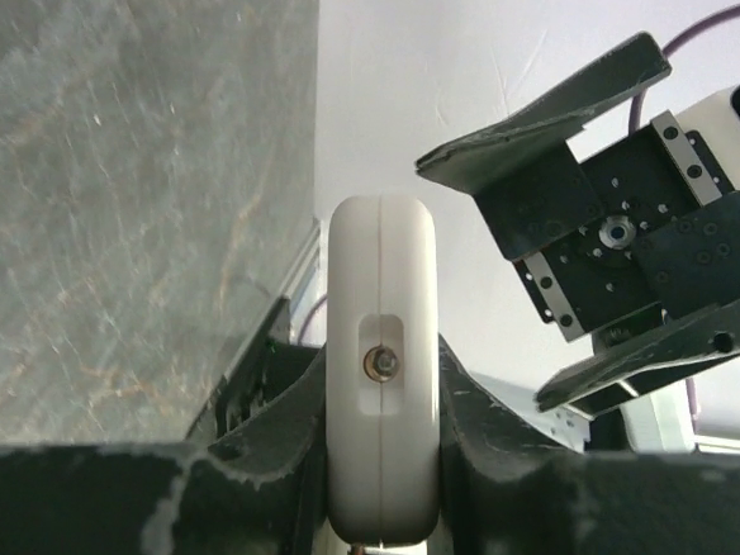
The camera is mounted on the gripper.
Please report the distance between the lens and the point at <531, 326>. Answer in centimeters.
~82.9 centimeters
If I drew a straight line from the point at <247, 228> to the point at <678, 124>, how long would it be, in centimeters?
~33.5 centimeters
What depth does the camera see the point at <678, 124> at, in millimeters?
~233 millimeters
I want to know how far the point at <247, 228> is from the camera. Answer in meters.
~0.467 meters
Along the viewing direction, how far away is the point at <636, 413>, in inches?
~18.3 inches
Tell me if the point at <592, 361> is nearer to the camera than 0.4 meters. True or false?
True
